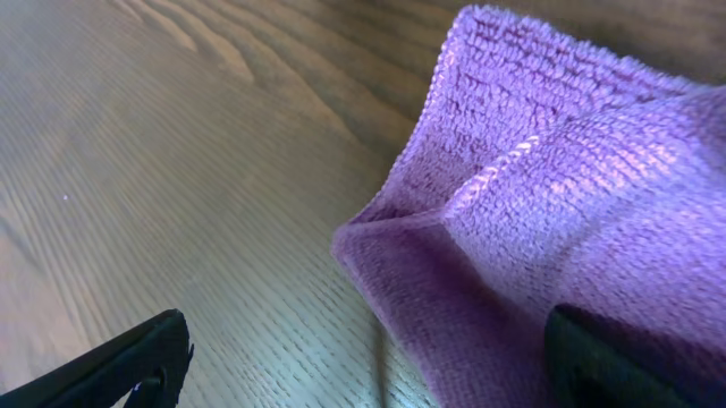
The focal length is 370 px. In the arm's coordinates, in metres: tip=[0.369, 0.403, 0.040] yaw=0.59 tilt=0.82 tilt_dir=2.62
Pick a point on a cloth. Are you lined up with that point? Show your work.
Cloth: pixel (548, 205)
Going straight down, the gripper lands at: (413, 329)
Gap right in the picture ≈ 0.048 m
Gap up in the picture ≈ 0.033 m
Picture right, in the arm's axes = (cos(yaw), sin(yaw)) = (cos(0.59), sin(0.59)) = (0.831, 0.556)
Picture up, in the arm's axes = (-sin(yaw), cos(yaw)) = (-0.556, 0.831)
Move = gap right × picture right + gap up × picture up = 0.048 × (0.831, 0.556) + 0.033 × (-0.556, 0.831) = (0.022, 0.054) m
New position = tip + move = (0.369, 0.403) + (0.022, 0.054) = (0.391, 0.457) m
Distance to move = √(0.022² + 0.054²) = 0.058 m
Lined up (within 0.02 m)? 0.058 ≥ 0.02, so no
